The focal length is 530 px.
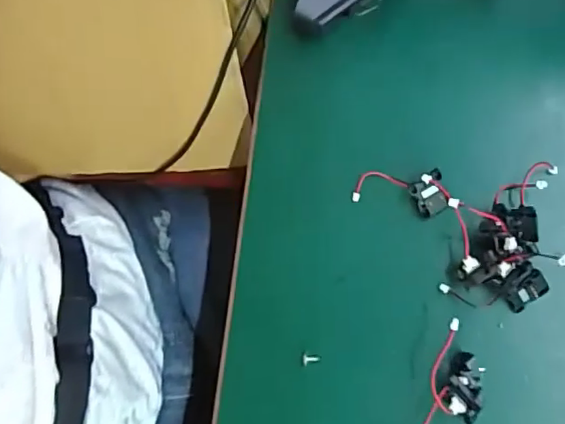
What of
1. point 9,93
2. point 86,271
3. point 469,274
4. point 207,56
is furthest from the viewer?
point 86,271

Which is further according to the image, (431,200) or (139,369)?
(139,369)

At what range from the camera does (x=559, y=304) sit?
0.277 metres

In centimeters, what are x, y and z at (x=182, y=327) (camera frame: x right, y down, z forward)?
(-6.7, 8.3, 43.9)

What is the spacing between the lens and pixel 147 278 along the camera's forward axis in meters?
0.448

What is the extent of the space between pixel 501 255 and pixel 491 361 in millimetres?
60

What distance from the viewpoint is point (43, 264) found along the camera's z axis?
383 millimetres

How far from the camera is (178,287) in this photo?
17.40 inches

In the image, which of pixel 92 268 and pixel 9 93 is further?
pixel 92 268

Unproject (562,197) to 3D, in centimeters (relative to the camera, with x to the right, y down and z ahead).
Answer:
(16.2, -0.7, 28.4)

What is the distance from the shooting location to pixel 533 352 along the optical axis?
11.00 inches

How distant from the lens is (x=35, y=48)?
34.8 cm

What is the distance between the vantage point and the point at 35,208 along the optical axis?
0.395m

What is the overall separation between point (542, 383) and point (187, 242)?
0.279m

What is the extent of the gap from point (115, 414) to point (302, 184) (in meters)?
0.189

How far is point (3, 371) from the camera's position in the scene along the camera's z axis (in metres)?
0.355

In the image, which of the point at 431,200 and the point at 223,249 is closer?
the point at 431,200

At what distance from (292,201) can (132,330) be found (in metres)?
0.155

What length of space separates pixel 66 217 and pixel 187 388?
0.153m

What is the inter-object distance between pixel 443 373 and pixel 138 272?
0.252 m

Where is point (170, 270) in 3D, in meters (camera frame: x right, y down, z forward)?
(-0.079, 0.042, 0.446)

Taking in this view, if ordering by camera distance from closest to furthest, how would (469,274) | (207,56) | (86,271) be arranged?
1. (469,274)
2. (207,56)
3. (86,271)

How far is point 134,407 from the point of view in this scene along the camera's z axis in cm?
40.0
